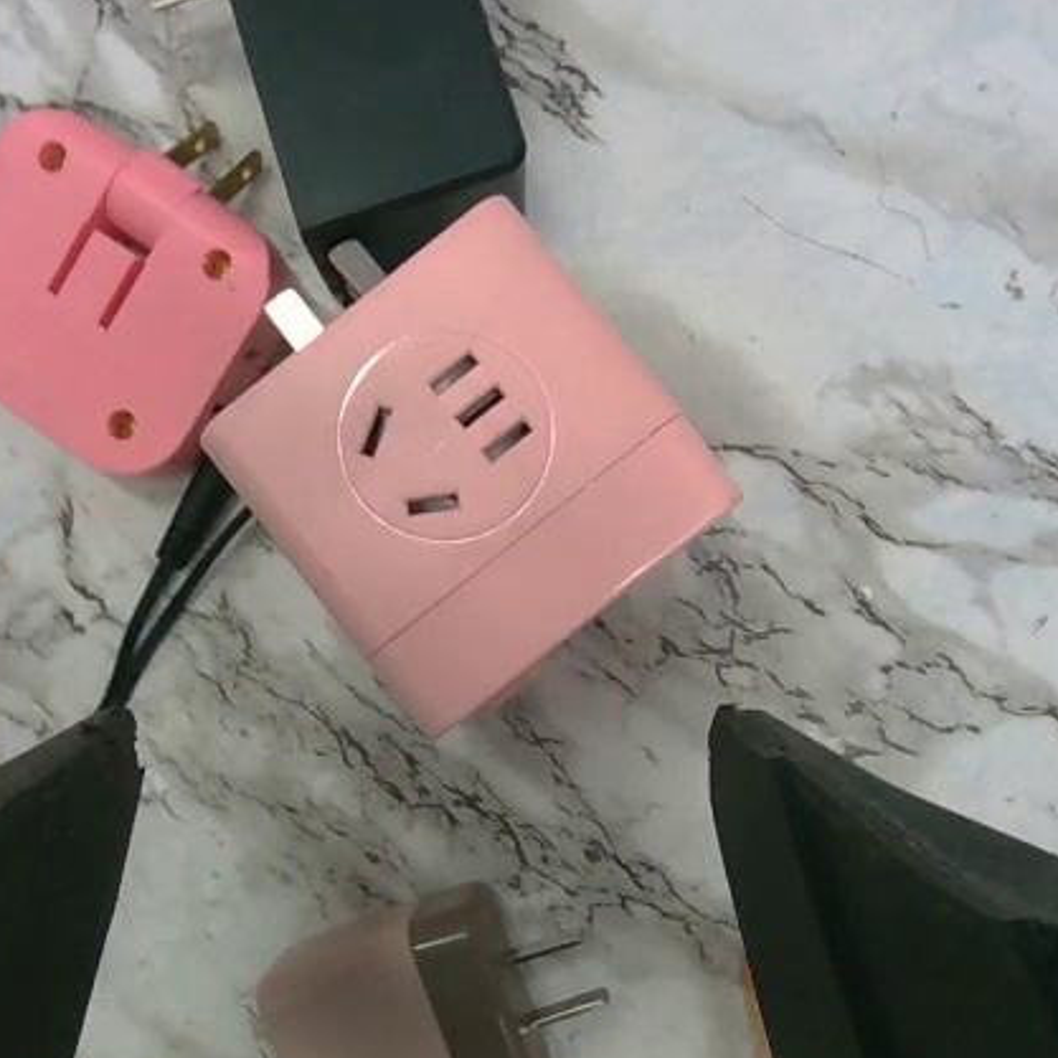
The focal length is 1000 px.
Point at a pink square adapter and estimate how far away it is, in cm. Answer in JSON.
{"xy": [468, 460], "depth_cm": 14.5}
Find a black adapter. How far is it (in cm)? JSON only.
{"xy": [389, 110], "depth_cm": 17.6}
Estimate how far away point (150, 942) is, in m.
0.209
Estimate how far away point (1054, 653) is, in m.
0.195
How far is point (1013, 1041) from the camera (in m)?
0.071
